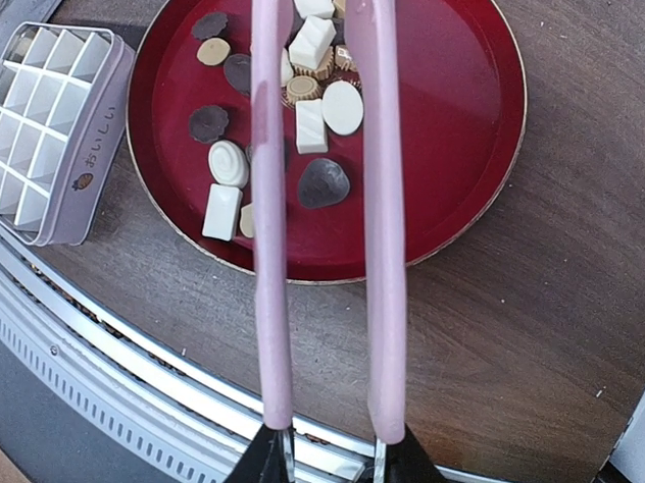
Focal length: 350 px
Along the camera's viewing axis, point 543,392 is 22.6 centimetres out.
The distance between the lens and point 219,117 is 22.6 centimetres.
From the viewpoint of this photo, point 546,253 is 22.6 centimetres away.
